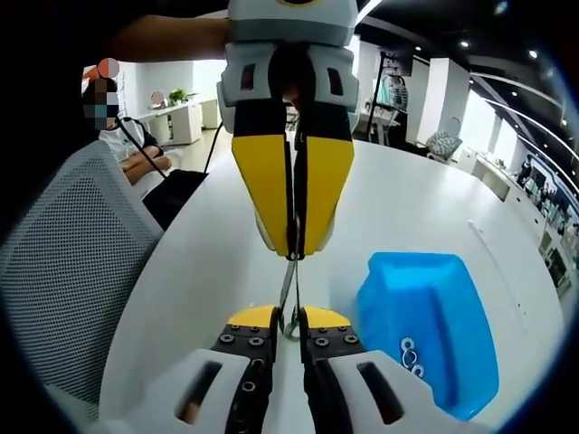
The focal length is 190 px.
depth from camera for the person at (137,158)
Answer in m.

0.556 meters

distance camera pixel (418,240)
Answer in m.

0.239 meters

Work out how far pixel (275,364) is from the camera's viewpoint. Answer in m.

0.117 meters

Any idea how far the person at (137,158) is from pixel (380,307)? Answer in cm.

87.1 centimeters

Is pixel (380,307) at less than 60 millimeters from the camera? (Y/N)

N

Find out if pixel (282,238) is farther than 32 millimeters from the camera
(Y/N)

Y

